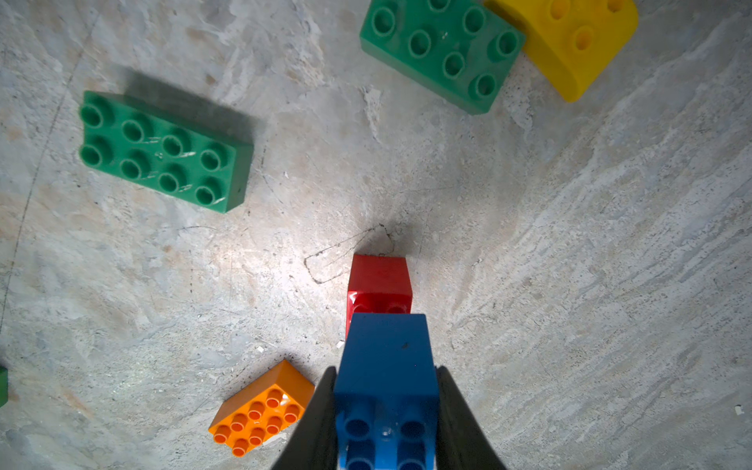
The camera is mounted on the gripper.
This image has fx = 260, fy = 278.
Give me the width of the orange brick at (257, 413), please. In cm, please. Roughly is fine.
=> 4 centimeters
